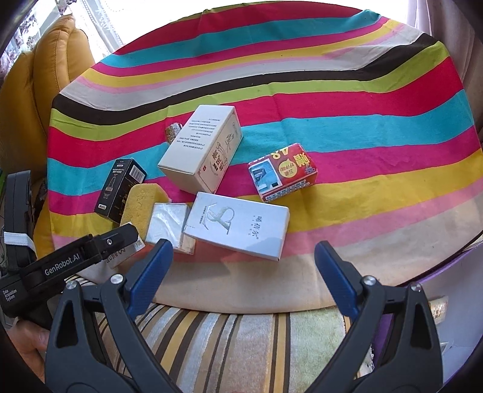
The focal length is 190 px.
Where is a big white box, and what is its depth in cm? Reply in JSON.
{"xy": [200, 151], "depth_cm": 17.0}
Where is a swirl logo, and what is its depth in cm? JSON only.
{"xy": [220, 216], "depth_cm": 15.3}
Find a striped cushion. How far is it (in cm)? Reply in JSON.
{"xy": [241, 341], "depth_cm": 10.8}
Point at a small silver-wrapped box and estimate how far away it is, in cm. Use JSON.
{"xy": [167, 225], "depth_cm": 16.0}
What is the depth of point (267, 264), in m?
0.160
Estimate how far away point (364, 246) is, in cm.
14.7
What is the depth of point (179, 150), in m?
0.177
